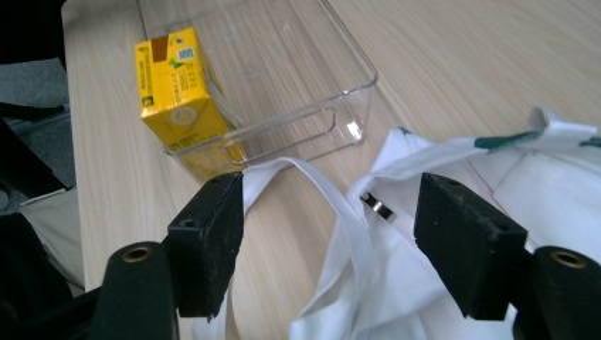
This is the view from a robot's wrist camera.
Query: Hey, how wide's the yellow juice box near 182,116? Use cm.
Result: 3.7 cm
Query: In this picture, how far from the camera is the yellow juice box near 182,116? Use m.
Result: 0.177 m
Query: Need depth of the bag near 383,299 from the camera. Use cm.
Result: 18.4 cm
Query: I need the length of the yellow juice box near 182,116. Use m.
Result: 0.072 m
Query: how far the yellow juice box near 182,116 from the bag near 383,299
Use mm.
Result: 160 mm
